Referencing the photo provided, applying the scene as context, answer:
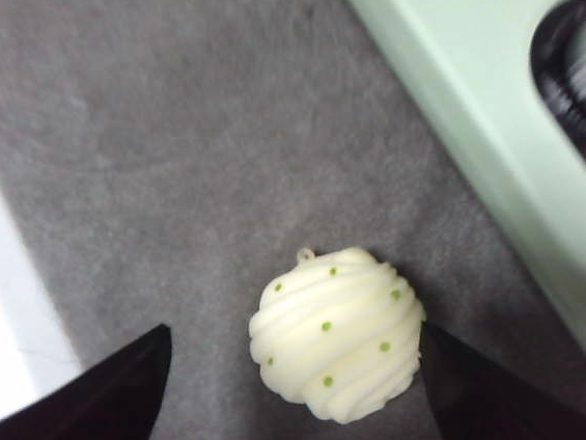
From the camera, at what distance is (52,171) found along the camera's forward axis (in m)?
0.181

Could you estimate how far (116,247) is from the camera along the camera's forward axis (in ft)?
0.573

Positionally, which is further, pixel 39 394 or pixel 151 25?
pixel 151 25

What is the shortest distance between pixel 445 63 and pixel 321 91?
65 mm

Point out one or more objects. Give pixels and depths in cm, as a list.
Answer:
- table (162, 136): 18.2 cm
- pleated bun (337, 331): 13.9 cm

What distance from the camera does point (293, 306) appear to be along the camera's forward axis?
0.145 m

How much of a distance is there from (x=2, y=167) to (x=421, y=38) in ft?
0.522

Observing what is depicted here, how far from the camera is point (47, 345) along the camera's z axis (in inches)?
6.65

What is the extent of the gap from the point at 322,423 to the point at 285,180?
3.47 inches

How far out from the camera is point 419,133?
0.179m

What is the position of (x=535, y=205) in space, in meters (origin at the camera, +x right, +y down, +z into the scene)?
(0.061, -0.004, 0.118)

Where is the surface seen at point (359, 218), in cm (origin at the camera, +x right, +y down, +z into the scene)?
(2.5, -0.1, 17.4)

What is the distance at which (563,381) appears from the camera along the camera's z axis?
16.1 centimetres

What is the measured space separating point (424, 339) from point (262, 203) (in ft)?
0.271

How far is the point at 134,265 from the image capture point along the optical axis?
173 mm

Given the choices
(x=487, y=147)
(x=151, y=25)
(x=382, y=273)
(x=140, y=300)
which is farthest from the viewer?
(x=151, y=25)

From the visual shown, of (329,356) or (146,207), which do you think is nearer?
(329,356)

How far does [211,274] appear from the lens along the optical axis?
17.2 centimetres
